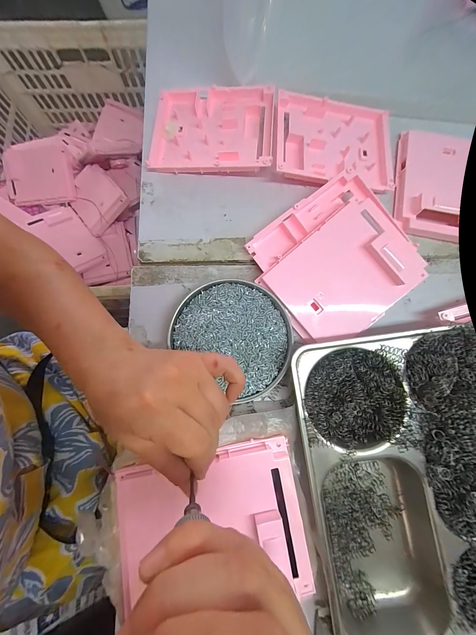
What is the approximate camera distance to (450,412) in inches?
8.96

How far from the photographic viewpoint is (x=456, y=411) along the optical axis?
22.7cm

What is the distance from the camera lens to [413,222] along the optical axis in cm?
30.9

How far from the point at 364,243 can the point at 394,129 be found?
215 mm

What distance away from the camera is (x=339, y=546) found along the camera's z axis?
9.72 inches

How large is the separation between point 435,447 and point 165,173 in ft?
1.41

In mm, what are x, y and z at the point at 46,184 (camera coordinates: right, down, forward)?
(-488, -340, 626)

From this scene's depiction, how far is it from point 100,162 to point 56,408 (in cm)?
63.4

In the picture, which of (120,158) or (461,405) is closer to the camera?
(461,405)

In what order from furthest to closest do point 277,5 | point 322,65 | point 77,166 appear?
point 322,65
point 77,166
point 277,5

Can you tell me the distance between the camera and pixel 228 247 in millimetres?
307

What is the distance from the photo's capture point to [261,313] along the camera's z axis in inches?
11.28

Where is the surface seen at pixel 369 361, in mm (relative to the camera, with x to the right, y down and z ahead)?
(132, 44, 247)

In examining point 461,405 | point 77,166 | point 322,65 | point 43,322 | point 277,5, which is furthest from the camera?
point 322,65

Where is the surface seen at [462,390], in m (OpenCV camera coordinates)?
(0.206, 0.067, 0.226)

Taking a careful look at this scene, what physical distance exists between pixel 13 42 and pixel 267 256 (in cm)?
108.9

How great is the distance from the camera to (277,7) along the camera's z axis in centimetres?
53.9

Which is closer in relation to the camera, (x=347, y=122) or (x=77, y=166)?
(x=347, y=122)

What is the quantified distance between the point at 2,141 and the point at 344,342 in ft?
3.87

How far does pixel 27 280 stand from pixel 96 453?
22.2cm

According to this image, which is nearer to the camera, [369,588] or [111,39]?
[369,588]

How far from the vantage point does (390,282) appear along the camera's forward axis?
26.8 cm

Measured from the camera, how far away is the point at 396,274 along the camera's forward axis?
261 mm
